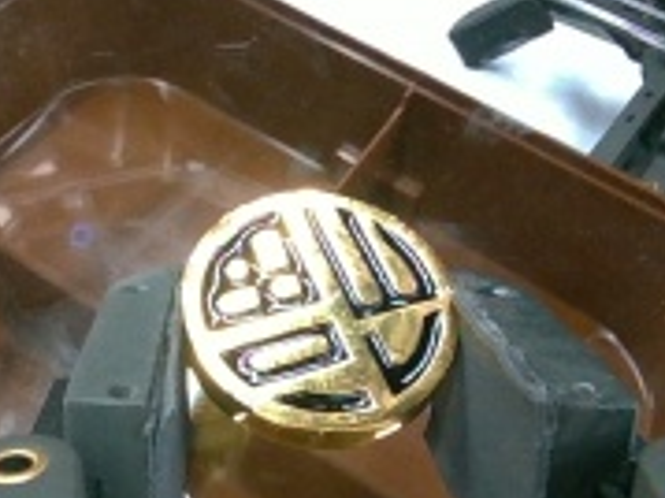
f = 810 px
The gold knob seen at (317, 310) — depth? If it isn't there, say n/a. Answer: Around 96 millimeters.
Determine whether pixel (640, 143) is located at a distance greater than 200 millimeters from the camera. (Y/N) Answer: Y
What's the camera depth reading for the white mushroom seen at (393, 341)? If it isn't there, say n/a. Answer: n/a
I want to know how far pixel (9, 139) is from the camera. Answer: I'd estimate 289 millimeters.
